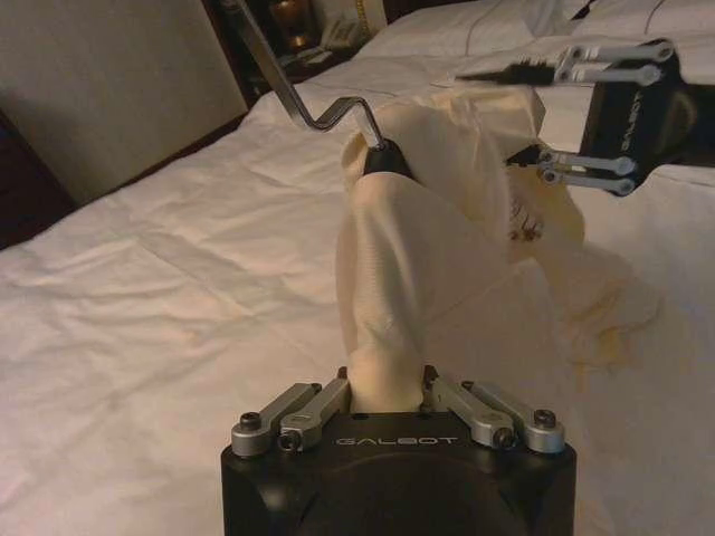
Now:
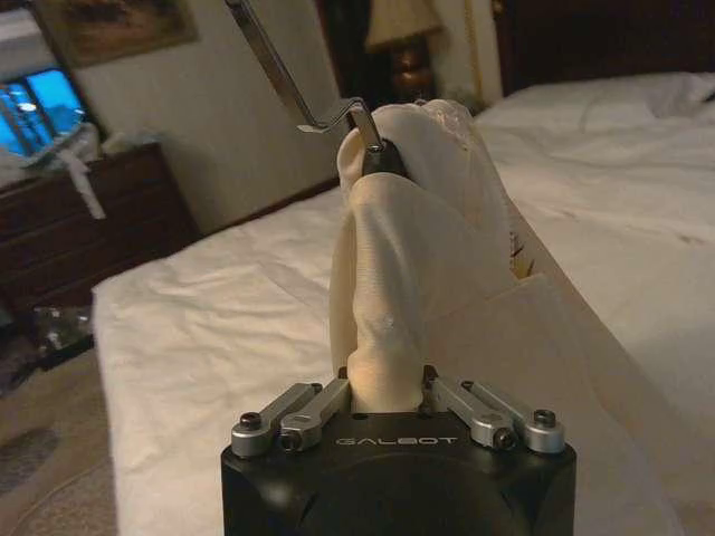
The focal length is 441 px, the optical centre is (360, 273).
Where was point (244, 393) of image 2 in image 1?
[131, 390]
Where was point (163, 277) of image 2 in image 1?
[25, 266]
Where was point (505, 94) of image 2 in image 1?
[389, 20]
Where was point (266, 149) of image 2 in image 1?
[139, 100]
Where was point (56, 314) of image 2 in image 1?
out of view
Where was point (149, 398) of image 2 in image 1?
[16, 415]
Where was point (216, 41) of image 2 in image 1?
out of view
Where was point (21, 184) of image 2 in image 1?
out of view
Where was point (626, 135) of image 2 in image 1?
[508, 57]
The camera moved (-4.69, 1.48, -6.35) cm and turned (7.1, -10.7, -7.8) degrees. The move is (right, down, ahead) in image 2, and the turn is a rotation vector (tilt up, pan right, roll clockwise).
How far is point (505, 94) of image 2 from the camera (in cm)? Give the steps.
Same point in image 1: (389, 20)
Lens distortion: small
Corrected for the turn = (389, 20) rotated by (-7.1, 10.7, 7.8) degrees = (499, 92)
Disparity in x = 499 - 505 = -6 px, too small to triangulate
Estimated depth: about 227.8 cm
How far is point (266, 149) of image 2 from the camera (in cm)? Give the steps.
Same point in image 1: (139, 100)
Lens distortion: small
Corrected for the turn = (139, 100) rotated by (-7.1, 10.7, 7.8) degrees = (259, 149)
Disparity in x = 259 - 266 = -7 px, too small to triangulate
Estimated depth: about 356.8 cm
